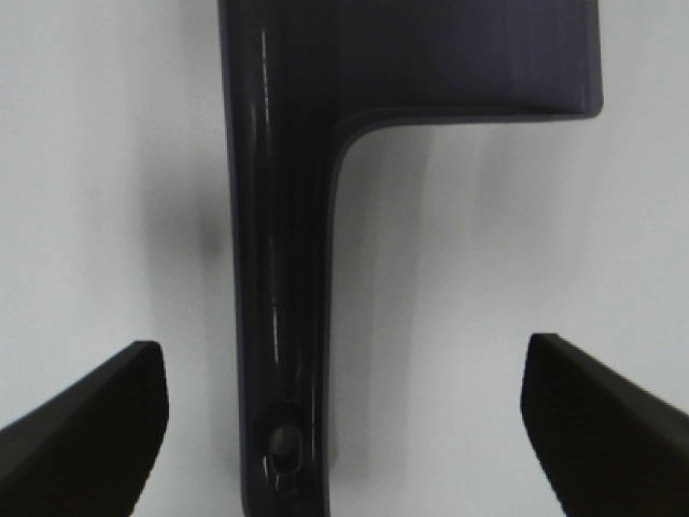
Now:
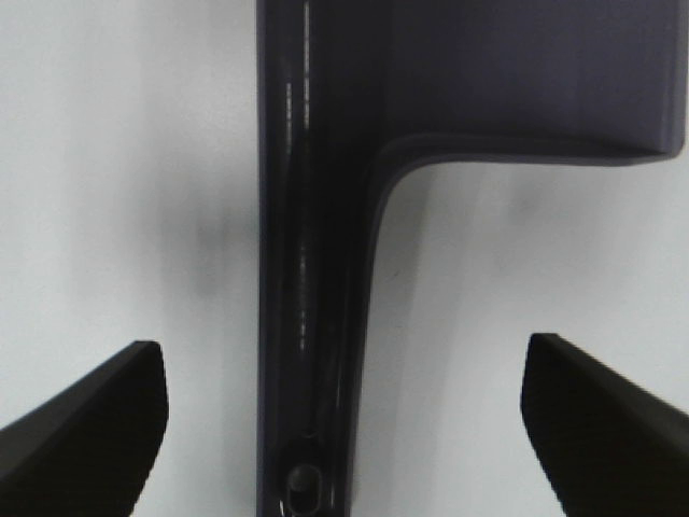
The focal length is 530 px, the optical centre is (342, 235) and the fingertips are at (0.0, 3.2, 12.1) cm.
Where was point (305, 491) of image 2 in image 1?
[287, 455]
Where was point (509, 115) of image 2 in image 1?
[450, 89]
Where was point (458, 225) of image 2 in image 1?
[411, 193]
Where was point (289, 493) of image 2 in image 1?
[272, 456]
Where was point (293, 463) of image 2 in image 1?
[275, 425]
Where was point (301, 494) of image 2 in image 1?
[284, 457]
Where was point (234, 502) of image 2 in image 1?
[226, 480]
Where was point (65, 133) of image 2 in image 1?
[64, 131]
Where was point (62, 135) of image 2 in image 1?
[62, 133]
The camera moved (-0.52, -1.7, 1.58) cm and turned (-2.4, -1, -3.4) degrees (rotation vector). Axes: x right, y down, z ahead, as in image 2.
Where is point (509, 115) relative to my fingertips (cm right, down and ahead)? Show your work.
Same point in image 1: (450, 89)
Lens distortion: small
Without the rotation = (450, 89) rotated by (2.4, 1, 3.4) degrees = (470, 71)
Shift in y = 71 - 115 = -44 px
Pixels from centre = 71 - 235 = -164 px
Depth = (focal length * move down - pixels from centre * move ahead) / shift = (530 * (-1.7) - (-164) * 1.58) / (-44) = (-901 - (-259.12)) / (-44) = -641.88 / (-44) = 14.6 cm
Right of the camera = (x - centre x) * depth / focal length = (509 - 342) * 14.6 / 530 = 4.6 cm
Down from the camera = (y - centre y) * depth / focal length = (115 - 235) * 14.6 / 530 = -3.3 cm
Offset = (right, down, depth) - fingertips = (4.6, -3.3, 14.6) - (0.0, 3.2, 12.1) = (4.6, -6.5, 2.5) cm
Would the fingertips close on that exact spot? no
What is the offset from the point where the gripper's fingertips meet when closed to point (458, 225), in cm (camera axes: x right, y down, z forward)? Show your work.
Same point in image 1: (411, 193)
Lens distortion: small
Without the rotation = (411, 193) rotated by (2.4, 1, 3.4) degrees = (424, 175)
Shift in y = 175 - 225 = -50 px
Pixels from centre = 175 - 235 = -60 px
Depth = (focal length * move down - pixels from centre * move ahead) / shift = (530 * (-1.7) - (-60) * 1.58) / (-50) = (-901 - (-94.8)) / (-50) = -806.2 / (-50) = 16.1 cm
Right of the camera = (x - centre x) * depth / focal length = (458 - 342) * 16.1 / 530 = 3.5 cm
Down from the camera = (y - centre y) * depth / focal length = (225 - 235) * 16.1 / 530 = -0.3 cm
Offset = (right, down, depth) - fingertips = (3.5, -0.3, 16.1) - (0.0, 3.2, 12.1) = (3.5, -3.5, 4.0) cm
Would the fingertips close on that exact spot? no
